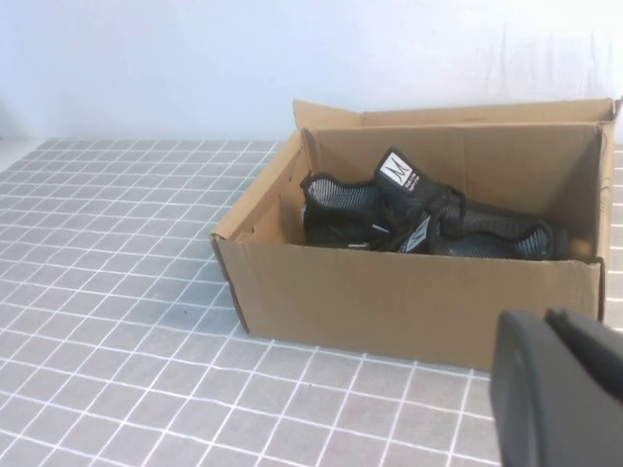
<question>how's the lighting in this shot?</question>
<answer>it's bright and fairly even, with a slightly washed-out look toward the back.</answer>
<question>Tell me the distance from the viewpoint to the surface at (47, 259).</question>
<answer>The surface at (47, 259) sits about 82.6 cm away.</answer>
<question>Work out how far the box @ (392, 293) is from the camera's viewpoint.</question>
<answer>50.0 cm.</answer>
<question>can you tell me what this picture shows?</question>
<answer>an open cardboard box holding black mesh items with white labels sits on a grey tiled surface, with a dark blurry shape at the lower right.</answer>
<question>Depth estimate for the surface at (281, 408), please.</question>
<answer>Estimated at 52.9 cm.</answer>
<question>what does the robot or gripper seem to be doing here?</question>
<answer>it might be getting ready to pick something out of a container or put something in, but a single photo doesn't make it certain.</answer>
